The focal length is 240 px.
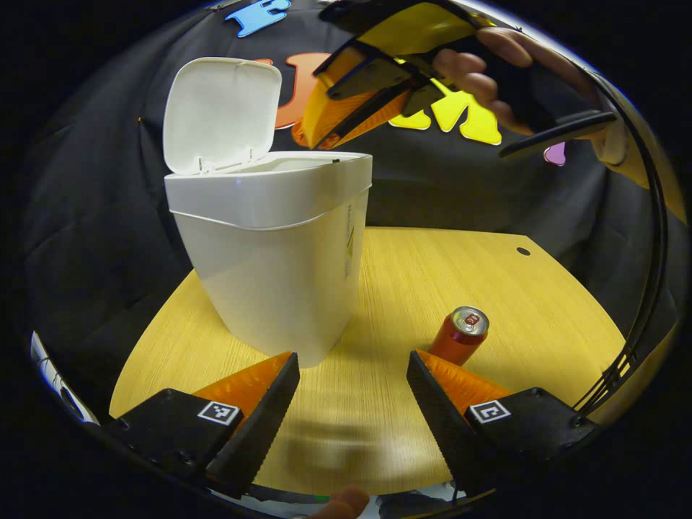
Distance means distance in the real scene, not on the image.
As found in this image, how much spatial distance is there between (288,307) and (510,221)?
30.73 inches

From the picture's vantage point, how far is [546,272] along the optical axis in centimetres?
49.2

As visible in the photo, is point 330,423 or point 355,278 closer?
point 330,423

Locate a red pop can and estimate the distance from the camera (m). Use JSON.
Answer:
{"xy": [460, 335], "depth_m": 0.216}

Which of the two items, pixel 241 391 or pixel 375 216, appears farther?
pixel 375 216

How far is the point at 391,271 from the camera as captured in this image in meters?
0.489

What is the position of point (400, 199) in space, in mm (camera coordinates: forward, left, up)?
(585, -144, 184)

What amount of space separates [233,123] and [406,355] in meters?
0.427

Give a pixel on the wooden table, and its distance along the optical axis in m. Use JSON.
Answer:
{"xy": [531, 303], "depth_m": 0.391}

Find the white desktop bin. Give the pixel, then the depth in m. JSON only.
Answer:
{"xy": [271, 245], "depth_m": 0.161}

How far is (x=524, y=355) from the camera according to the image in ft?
0.923

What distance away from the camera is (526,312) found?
369 millimetres

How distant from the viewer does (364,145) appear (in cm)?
48.1

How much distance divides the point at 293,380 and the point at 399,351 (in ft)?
0.742

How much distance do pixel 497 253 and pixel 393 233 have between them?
1.046 ft

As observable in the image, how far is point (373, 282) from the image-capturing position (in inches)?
17.77

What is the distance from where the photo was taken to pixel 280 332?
0.752ft

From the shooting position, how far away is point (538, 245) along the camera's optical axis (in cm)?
69.4

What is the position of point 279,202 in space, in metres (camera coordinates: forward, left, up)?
(0.141, 0.043, 0.042)

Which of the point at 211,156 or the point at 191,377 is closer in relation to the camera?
the point at 211,156
